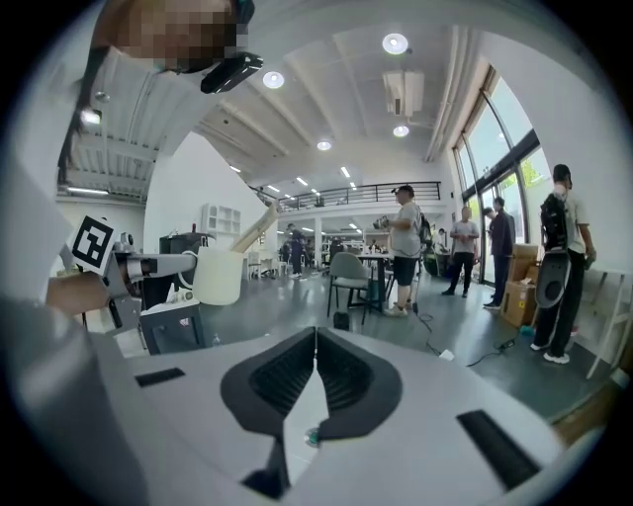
distance from camera to the spot at pixel <294, 166>?
A. 28.42 m
B. 7.18 m
C. 14.28 m
D. 3.61 m
Answer:
B.
Tell me the distance from the camera to the spot at pixel <286, 221>.
A. 40.76 m
B. 12.74 m
C. 7.12 m
D. 22.79 m
Answer:
C.
What's the distance from my viewpoint to the spot at pixel <378, 280>?
A. 1.95 m
B. 1.11 m
Answer:
A.
Camera-to-spot at pixel <428, 347> range?
A. 0.47 m
B. 2.15 m
C. 1.00 m
D. 4.62 m
Answer:
C.
Which is farther from the spot the photo was taken from, the spot at pixel <434, 217> or the spot at pixel <445, 311>?
A. the spot at pixel <434, 217>
B. the spot at pixel <445, 311>
Answer:
A.
How far from the camera would you say the spot at pixel <320, 130> is?
A. 2.77 m
B. 5.65 m
Answer:
B.
